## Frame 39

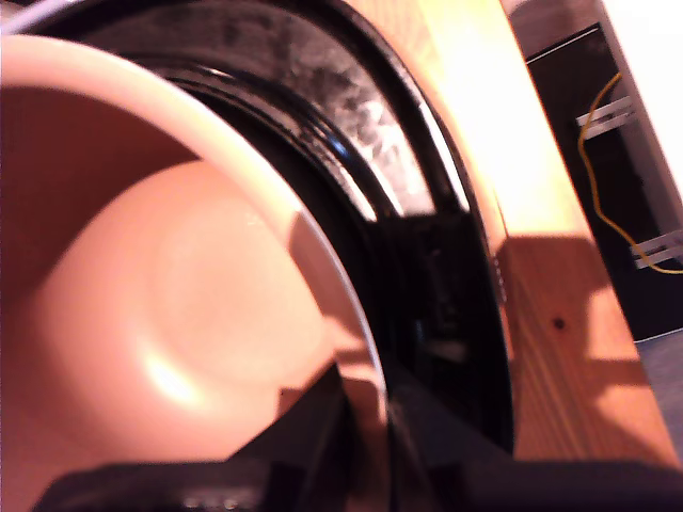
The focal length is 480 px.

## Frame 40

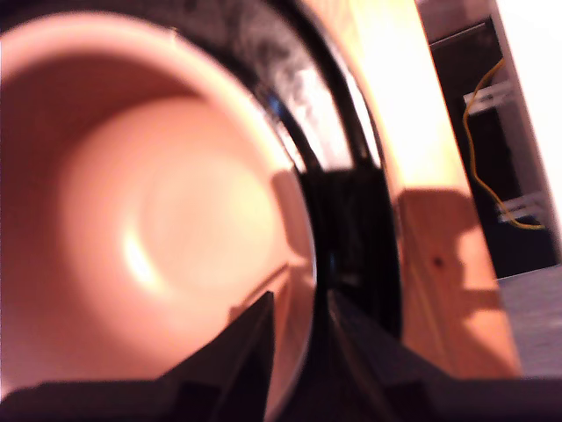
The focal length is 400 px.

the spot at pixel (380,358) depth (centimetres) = 9
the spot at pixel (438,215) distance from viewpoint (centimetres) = 30
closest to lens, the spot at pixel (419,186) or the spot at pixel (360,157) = spot at pixel (360,157)
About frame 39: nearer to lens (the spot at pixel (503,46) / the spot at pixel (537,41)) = spot at pixel (503,46)
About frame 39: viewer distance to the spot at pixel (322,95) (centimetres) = 14
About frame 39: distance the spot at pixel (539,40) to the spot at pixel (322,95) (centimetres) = 99
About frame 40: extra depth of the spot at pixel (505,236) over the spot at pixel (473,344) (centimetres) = 59
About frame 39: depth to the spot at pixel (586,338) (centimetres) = 29
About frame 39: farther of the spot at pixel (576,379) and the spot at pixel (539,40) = spot at pixel (539,40)
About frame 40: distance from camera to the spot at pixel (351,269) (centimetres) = 14
